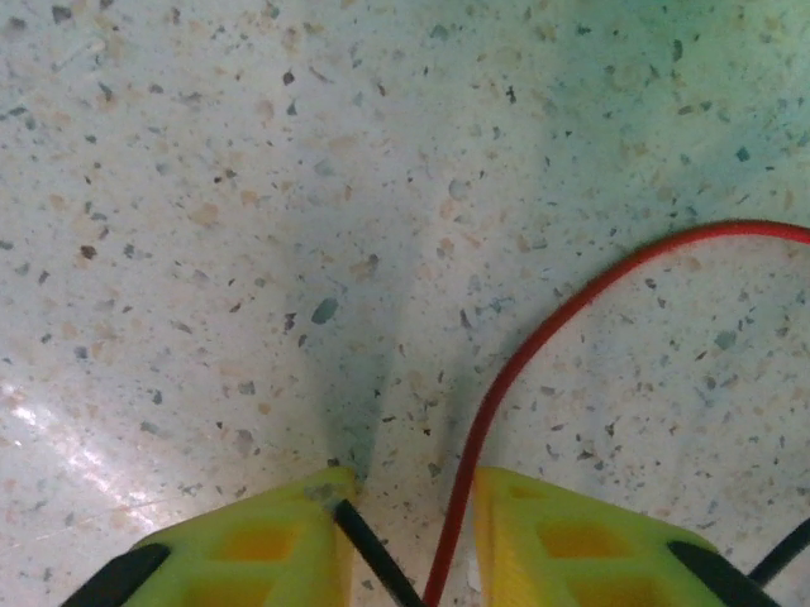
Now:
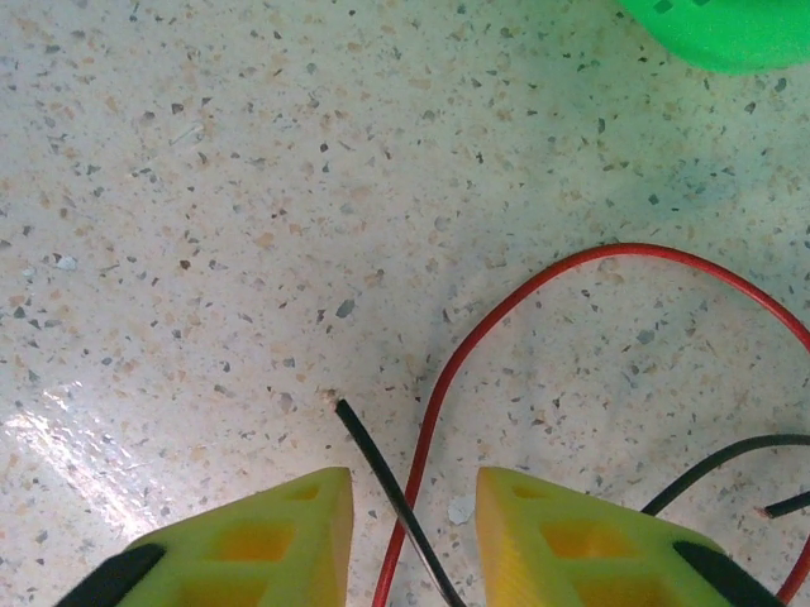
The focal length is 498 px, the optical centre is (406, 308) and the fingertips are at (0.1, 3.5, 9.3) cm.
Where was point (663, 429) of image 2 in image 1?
[744, 458]
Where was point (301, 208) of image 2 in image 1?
[258, 167]
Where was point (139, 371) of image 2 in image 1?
[28, 407]
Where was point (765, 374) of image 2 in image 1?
out of view
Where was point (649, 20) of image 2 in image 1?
out of view
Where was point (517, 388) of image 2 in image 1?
[559, 413]
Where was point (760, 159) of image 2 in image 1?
out of view
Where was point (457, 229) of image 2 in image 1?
[480, 197]
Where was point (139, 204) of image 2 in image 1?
[12, 162]
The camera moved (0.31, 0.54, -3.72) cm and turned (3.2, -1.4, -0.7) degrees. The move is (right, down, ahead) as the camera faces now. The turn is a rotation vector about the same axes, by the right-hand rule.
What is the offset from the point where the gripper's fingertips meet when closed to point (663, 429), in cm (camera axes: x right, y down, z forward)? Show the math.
Match in image 1: (744, 458)
Lens distortion: small
Corrected for the turn = (744, 458) rotated by (-3.2, 1.4, 0.7) degrees = (767, 496)
Parallax in x = 767 - 663 = 104 px
Pixels from centre = 767 - 406 = 361 px
Depth = (focal length * move right - pixels from centre * move ahead) / parallax = (498 * 0.31 - 361 * (-3.72)) / 104 = (154.38 - (-1342.92)) / 104 = 1497.3 / 104 = 14.4 cm
Right of the camera = (x - centre x) * depth / focal length = (663 - 406) * 14.4 / 498 = 7.4 cm
Down from the camera = (y - centre y) * depth / focal length = (429 - 308) * 14.4 / 498 = 3.5 cm
From the fingertips = (right, down, depth) - fingertips = (7.4, 3.5, 14.4) - (0.1, 3.5, 9.3) = (7.3, 0.0, 5.1) cm
Is that point where the fingertips would close? no
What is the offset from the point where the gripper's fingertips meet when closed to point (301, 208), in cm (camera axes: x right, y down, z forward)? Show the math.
Match in image 1: (258, 167)
Lens distortion: small
Corrected for the turn = (258, 167) rotated by (-3.2, 1.4, 0.7) degrees = (275, 196)
Parallax in x = 275 - 301 = -26 px
Pixels from centre = 275 - 406 = -131 px
Depth = (focal length * move right - pixels from centre * move ahead) / parallax = (498 * 0.31 - (-131) * (-3.72)) / (-26) = (154.38 - 487.32) / (-26) = -332.94 / (-26) = 12.8 cm
Right of the camera = (x - centre x) * depth / focal length = (301 - 406) * 12.8 / 498 = -2.7 cm
Down from the camera = (y - centre y) * depth / focal length = (208 - 308) * 12.8 / 498 = -2.6 cm
From the fingertips = (right, down, depth) - fingertips = (-2.7, -2.6, 12.8) - (0.1, 3.5, 9.3) = (-2.8, -6.1, 3.5) cm
Is that point where the fingertips would close? no
